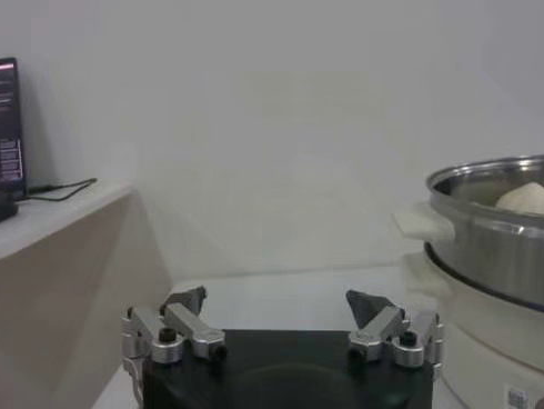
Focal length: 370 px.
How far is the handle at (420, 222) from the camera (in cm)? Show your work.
Physical size ≈ 5.0 cm
Opposite edges: (395, 222), (451, 222)
Apparent size = 451 - 395 = 56 px
Distance = focal length * physical size / apparent size = 370 * 5.0 / 56 = 33.0 cm
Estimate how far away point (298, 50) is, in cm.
64.3
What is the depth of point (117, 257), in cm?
75.2
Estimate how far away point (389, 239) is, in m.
0.700
